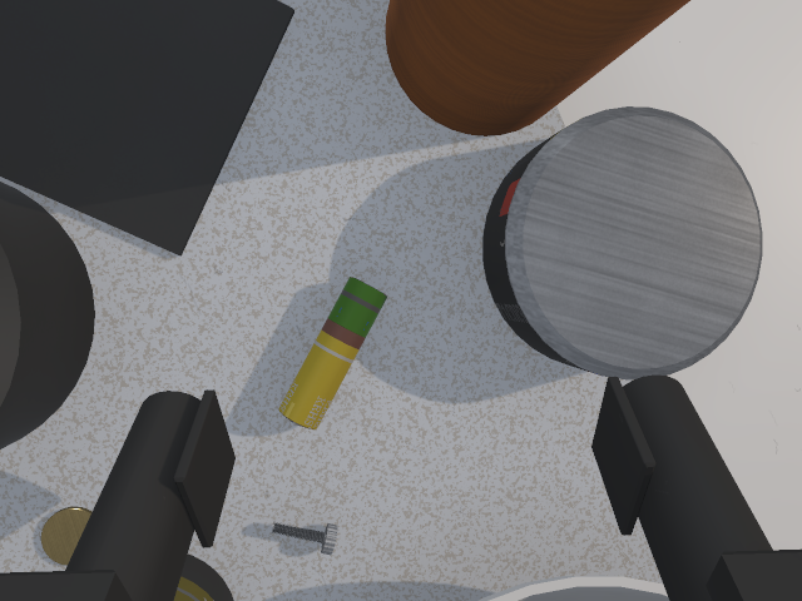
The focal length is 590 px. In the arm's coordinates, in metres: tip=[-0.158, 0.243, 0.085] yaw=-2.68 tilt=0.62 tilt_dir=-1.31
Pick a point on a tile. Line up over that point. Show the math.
Tile: at (130, 103)
Where the gripper would land if lowered vertically: (374, 362)
Error right in the image ≈ -0.076 m
Error up in the image ≈ 0.088 m
Image right, in the arm's axes = (cos(yaw), sin(yaw)) = (cos(-2.68), sin(-2.68)) = (-0.895, -0.445)
Image up, in the arm's axes = (-sin(yaw), cos(yaw)) = (0.445, -0.895)
Move = error right × image right + error up × image up = -0.076 × (-0.895, -0.445) + 0.088 × (0.445, -0.895) = (0.107, -0.045) m
Goal = tip + move = (-0.158, 0.243) + (0.107, -0.045) = (-0.051, 0.198) m
Distance to move = √(0.107² + (-0.045)²) = 0.116 m
Lined up before moving (within 0.02 m)? 0.116 ≥ 0.02, so no
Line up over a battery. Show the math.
Battery: at (332, 353)
Where the gripper would land if lowered vertically: (374, 362)
Error right in the image ≈ -0.014 m
Error up in the image ≈ 0.005 m
Image right, in the arm's axes = (cos(yaw), sin(yaw)) = (cos(-2.68), sin(-2.68)) = (-0.895, -0.445)
Image up, in the arm's axes = (-sin(yaw), cos(yaw)) = (0.445, -0.895)
Move = error right × image right + error up × image up = -0.014 × (-0.895, -0.445) + 0.005 × (0.445, -0.895) = (0.015, 0.002) m
Goal = tip + move = (-0.158, 0.243) + (0.015, 0.002) = (-0.143, 0.245) m
Distance to move = √(0.015² + 0.002²) = 0.015 m
Lined up before moving (within 0.02 m)? 0.015 < 0.02, so yes
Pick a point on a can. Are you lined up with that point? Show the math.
Can: at (624, 244)
Where the gripper would land if lowered vertically: (374, 362)
Error right in the image ≈ 0.075 m
Error up in the image ≈ 0.036 m
Image right, in the arm's axes = (cos(yaw), sin(yaw)) = (cos(-2.68), sin(-2.68)) = (-0.895, -0.445)
Image up, in the arm's axes = (-sin(yaw), cos(yaw)) = (0.445, -0.895)
Move = error right × image right + error up × image up = 0.075 × (-0.895, -0.445) + 0.036 × (0.445, -0.895) = (-0.051, -0.066) m
Goal = tip + move = (-0.158, 0.243) + (-0.051, -0.066) = (-0.209, 0.177) m
Distance to move = √((-0.051)² + (-0.066)²) = 0.083 m
Lined up (within 0.02 m)? 0.083 ≥ 0.02, so no
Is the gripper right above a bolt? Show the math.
Bolt: at (311, 535)
Where the gripper would land if lowered vertically: (374, 362)
Error right in the image ≈ -0.023 m
Error up in the image ≈ -0.056 m
Image right, in the arm's axes = (cos(yaw), sin(yaw)) = (cos(-2.68), sin(-2.68)) = (-0.895, -0.445)
Image up, in the arm's axes = (-sin(yaw), cos(yaw)) = (0.445, -0.895)
Move = error right × image right + error up × image up = -0.023 × (-0.895, -0.445) + (-0.056) × (0.445, -0.895) = (-0.004, 0.060) m
Goal = tip + move = (-0.158, 0.243) + (-0.004, 0.060) = (-0.162, 0.303) m
Distance to move = √((-0.004)² + 0.060²) = 0.060 m
Lined up (within 0.02 m)? 0.060 ≥ 0.02, so no
